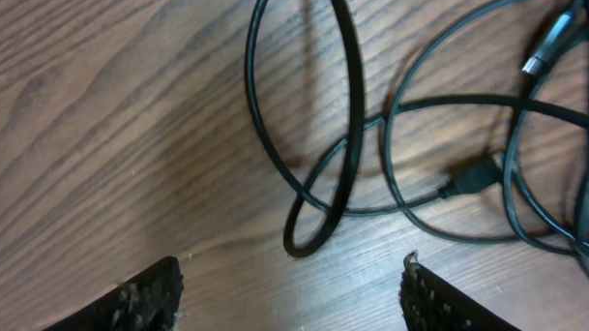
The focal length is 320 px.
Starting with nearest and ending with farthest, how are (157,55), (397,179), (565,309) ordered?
(157,55), (397,179), (565,309)

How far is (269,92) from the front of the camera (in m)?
0.16

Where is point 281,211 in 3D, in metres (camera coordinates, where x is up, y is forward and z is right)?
(-0.027, 0.182, -0.007)

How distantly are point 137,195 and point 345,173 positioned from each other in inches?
4.65

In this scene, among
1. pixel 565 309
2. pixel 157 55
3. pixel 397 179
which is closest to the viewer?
pixel 157 55

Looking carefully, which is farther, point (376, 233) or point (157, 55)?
point (376, 233)

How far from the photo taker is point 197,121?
6.56 inches

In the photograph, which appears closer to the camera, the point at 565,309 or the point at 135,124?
the point at 135,124

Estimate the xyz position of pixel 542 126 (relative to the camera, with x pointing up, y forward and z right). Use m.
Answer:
(0.022, 0.171, 0.137)

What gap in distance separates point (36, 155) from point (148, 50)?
0.09m

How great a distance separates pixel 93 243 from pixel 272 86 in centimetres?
14.0

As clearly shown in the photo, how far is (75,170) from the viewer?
0.17m

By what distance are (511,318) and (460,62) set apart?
173mm

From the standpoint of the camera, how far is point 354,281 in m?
0.20

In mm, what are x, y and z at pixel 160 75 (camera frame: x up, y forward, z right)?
(46, 160, -69)

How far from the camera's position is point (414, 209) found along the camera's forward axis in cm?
18.3

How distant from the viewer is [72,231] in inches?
7.21

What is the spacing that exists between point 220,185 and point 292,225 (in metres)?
0.05

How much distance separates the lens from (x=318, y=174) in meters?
0.18

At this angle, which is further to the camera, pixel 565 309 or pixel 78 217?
pixel 565 309

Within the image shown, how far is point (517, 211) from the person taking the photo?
0.18 m

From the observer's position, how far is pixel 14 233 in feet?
0.60

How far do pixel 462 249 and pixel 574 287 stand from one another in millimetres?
84
